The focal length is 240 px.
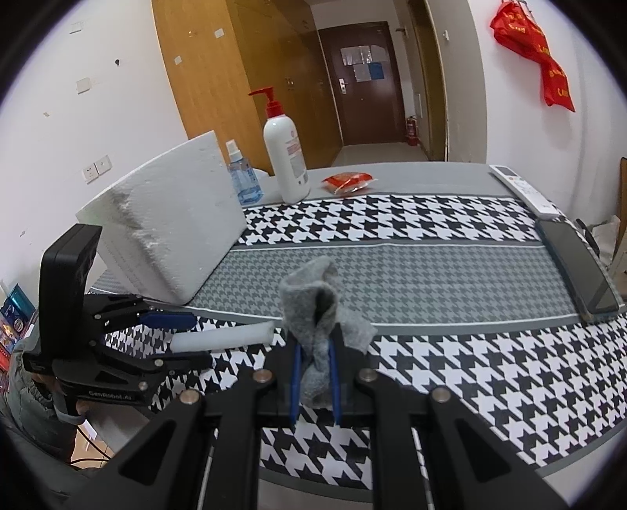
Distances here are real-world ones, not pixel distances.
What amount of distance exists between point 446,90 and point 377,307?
2.001m

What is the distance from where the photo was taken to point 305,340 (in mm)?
99

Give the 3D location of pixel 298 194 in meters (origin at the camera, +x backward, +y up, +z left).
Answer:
(-0.382, 0.119, 0.026)

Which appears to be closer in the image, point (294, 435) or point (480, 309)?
point (294, 435)

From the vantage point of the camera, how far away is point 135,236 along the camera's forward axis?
0.612ft

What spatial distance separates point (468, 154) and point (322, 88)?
2288mm

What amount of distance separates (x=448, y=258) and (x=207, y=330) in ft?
0.845

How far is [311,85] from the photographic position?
2.100 metres

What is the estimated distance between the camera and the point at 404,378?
14.6 centimetres

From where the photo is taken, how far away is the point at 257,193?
17.40 inches

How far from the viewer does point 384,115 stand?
3012 mm

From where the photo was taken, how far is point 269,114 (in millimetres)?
312

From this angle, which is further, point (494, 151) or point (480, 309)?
point (494, 151)

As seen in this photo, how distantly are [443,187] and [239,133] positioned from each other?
1390mm

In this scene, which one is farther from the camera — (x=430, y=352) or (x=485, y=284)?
(x=485, y=284)

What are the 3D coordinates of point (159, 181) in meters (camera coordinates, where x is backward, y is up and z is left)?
(-0.200, 0.089, 0.160)

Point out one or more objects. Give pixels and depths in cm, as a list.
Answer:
- counter (451, 275): 20.4 cm
- grey cloth (321, 306): 9.7 cm

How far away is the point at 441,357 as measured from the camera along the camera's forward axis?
14.9 centimetres
